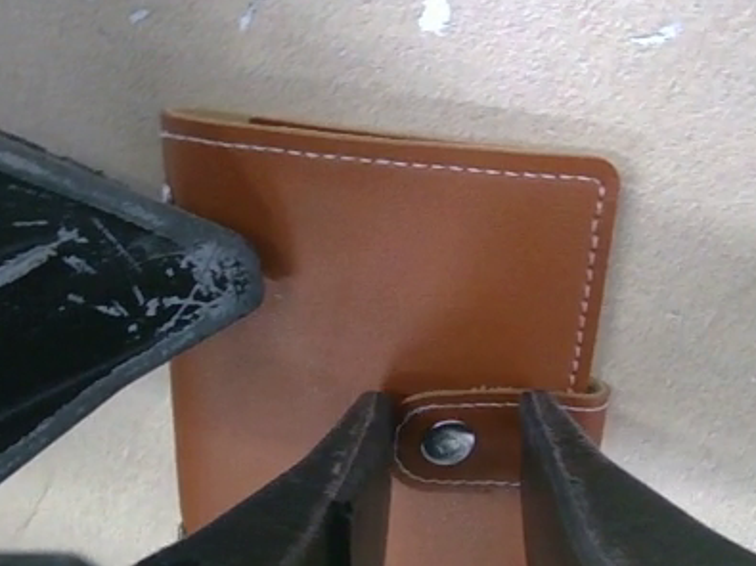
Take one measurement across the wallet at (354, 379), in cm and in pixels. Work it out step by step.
Actual span ≈ 8.5 cm
Edges: (171, 370), (607, 393)
Span in pixels = √((607 − 171)² + (393 − 370)²) = 437 px
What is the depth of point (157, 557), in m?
0.078
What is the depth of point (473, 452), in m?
0.159
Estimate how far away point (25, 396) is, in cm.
11.3
